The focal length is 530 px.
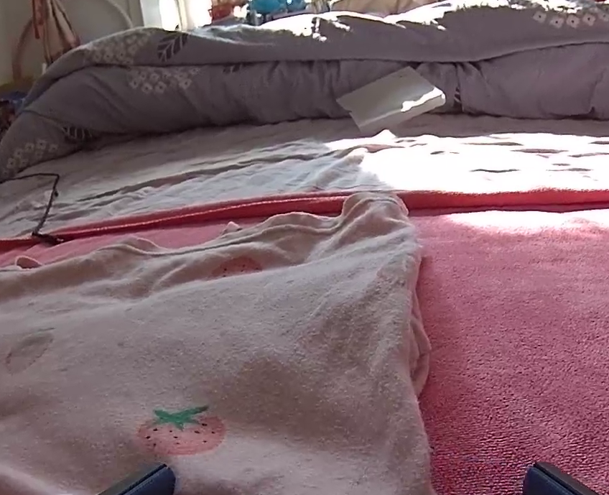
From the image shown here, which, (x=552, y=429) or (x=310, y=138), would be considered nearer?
(x=552, y=429)

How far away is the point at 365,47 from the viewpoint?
0.908 metres

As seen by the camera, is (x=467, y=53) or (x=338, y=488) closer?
(x=338, y=488)

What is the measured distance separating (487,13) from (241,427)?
918 millimetres

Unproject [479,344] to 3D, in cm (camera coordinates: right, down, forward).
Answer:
(7.4, 4.0, 21.8)

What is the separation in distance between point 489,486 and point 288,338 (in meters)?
0.093

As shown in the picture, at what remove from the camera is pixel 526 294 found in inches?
10.27

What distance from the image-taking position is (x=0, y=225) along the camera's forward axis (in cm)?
63.8

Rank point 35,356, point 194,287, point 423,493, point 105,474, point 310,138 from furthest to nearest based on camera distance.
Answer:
point 310,138 → point 194,287 → point 35,356 → point 105,474 → point 423,493

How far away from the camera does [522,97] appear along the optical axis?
2.676 ft

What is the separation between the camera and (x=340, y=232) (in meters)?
0.305

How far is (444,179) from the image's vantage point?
0.509 metres

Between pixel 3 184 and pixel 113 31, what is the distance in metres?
1.748

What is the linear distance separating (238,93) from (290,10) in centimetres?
222.1

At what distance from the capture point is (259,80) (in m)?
0.939

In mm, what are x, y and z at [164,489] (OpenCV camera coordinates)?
(-34, 56, 115)

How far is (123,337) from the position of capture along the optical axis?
0.235 meters

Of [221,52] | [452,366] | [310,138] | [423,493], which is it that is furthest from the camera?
[221,52]

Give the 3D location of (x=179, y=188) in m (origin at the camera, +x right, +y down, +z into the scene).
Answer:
(-0.144, -0.071, 0.614)

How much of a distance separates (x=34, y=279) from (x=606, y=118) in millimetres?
850

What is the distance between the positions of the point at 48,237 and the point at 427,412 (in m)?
0.424

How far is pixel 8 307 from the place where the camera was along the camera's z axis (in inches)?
11.83
